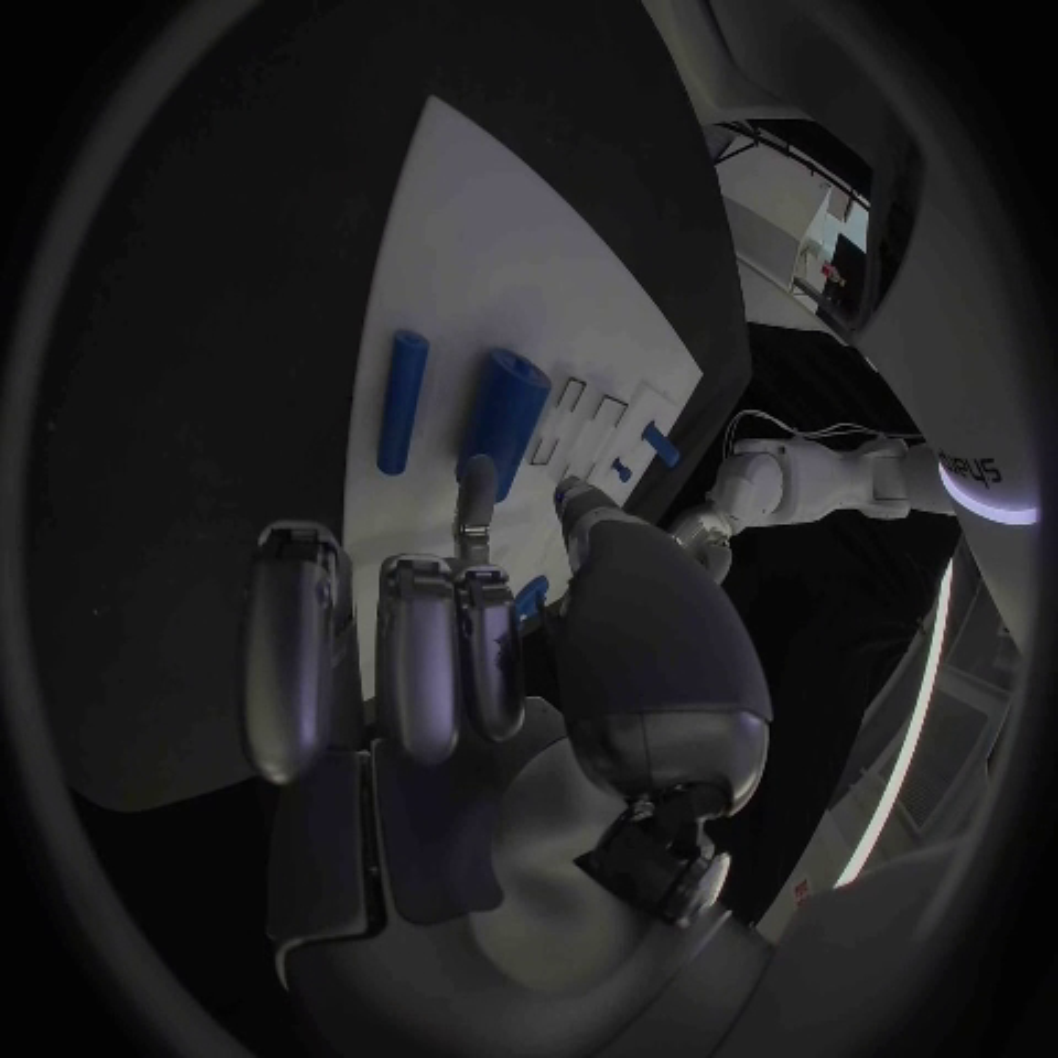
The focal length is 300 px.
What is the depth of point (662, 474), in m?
0.490
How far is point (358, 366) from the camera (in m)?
0.101
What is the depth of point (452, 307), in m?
0.110
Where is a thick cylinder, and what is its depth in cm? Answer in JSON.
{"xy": [512, 417], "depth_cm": 13.0}
